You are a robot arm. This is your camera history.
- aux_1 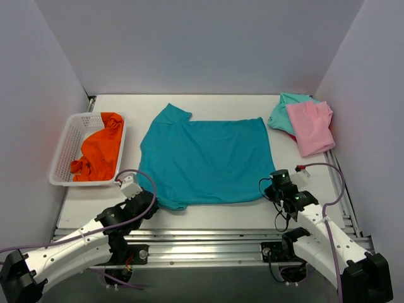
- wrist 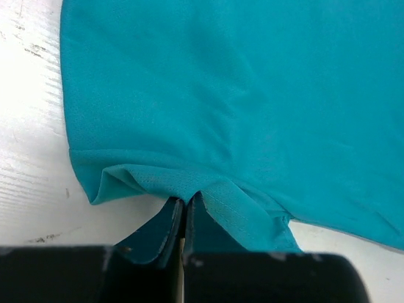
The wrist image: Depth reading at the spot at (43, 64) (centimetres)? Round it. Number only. 16
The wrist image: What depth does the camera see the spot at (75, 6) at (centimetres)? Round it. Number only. 16
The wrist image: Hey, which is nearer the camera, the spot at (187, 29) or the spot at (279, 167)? spot at (187, 29)
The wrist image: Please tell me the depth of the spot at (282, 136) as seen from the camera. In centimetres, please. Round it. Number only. 23
